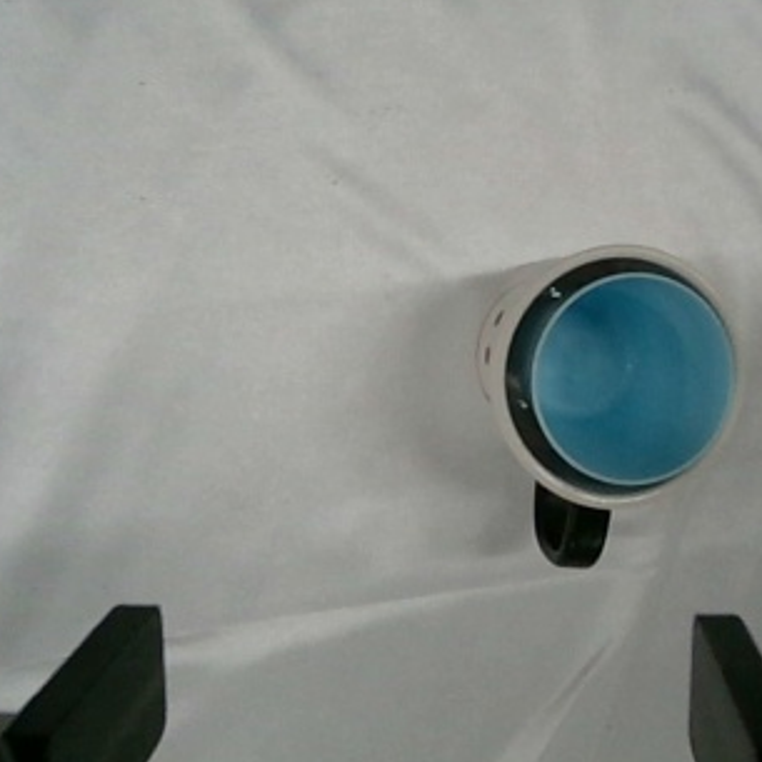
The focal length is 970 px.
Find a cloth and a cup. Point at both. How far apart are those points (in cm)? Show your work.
Cloth: at (141, 113), depth ~ 39.7 cm
Cup: at (608, 363), depth ~ 42.1 cm
Gap in the image plane ~ 22.1 cm
Depth gap = 42.1 - 39.7 = 2.4 cm
Distance = sqrt(gap in the image plane**2 + depth gap**2) = sqrt(22.1**2 + 2.4**2) = 22.2 cm
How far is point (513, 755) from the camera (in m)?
0.431
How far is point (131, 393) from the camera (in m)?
0.400
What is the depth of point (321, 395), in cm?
41.2
